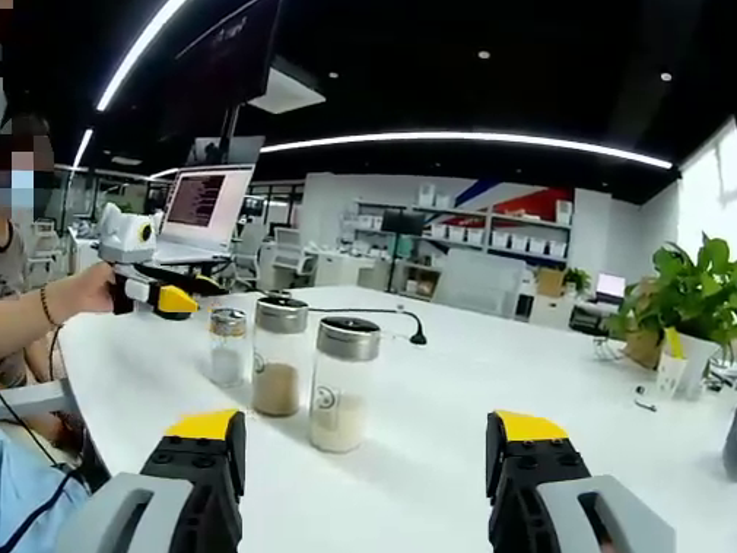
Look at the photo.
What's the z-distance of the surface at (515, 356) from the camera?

618mm

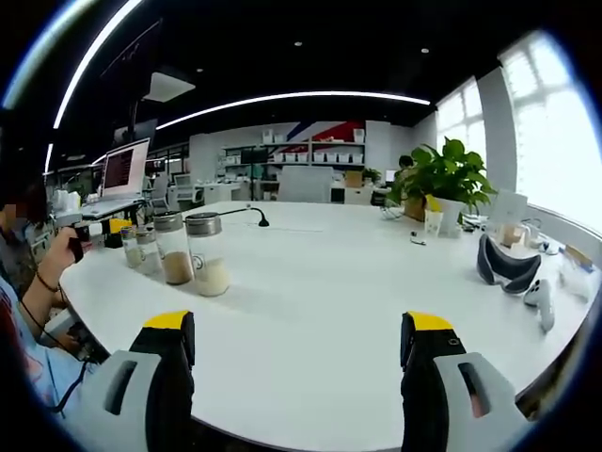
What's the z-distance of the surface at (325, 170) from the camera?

1561mm

